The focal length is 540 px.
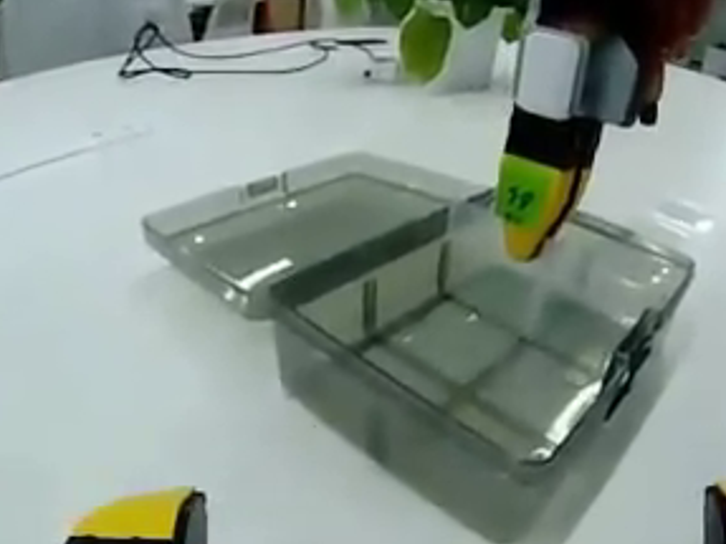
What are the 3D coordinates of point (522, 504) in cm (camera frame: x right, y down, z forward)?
(5.2, 8.0, 16.3)

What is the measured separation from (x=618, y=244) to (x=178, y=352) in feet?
0.707

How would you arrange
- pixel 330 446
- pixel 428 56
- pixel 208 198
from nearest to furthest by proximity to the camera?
pixel 330 446
pixel 208 198
pixel 428 56

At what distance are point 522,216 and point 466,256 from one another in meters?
0.073

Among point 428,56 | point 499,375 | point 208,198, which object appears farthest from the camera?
point 428,56

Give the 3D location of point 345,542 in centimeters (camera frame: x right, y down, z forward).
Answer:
(-0.8, 8.5, 15.3)

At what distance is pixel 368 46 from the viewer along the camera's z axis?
3.328 feet

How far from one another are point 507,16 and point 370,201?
0.532m

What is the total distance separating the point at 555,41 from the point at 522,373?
137 mm

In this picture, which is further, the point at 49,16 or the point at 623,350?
the point at 49,16

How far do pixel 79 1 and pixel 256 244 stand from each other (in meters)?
1.037

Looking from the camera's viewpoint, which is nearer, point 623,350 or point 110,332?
point 623,350

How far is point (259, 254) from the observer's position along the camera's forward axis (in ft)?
0.824

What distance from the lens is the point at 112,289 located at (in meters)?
0.267

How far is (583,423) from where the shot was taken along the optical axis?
13.7cm

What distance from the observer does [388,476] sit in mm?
176

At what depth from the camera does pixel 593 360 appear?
0.747 feet

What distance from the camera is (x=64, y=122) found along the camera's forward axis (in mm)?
545

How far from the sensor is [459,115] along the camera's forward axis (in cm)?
59.4

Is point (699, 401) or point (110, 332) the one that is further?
point (110, 332)

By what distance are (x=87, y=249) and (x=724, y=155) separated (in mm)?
704

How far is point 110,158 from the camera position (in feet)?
1.444

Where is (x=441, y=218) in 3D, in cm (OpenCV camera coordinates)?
(3.7, -2.6, 25.3)
